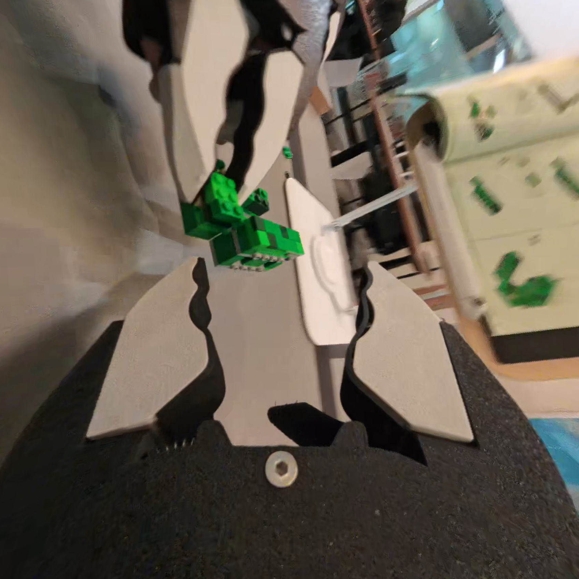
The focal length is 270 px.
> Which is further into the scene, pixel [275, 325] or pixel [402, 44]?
Pixel [402, 44].
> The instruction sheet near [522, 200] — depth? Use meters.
Approximately 0.286 meters.
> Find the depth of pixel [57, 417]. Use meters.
Approximately 0.061 meters.
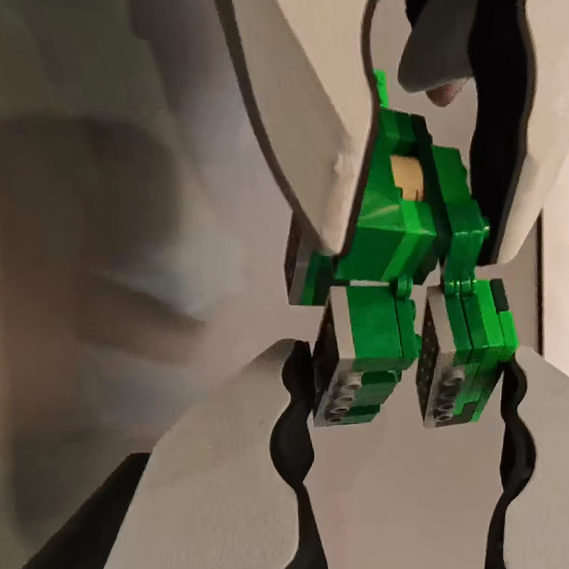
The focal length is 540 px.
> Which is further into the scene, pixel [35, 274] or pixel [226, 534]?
Pixel [35, 274].
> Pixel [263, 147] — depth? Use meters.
Approximately 0.102 meters.
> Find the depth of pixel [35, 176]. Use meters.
Approximately 0.183 meters.
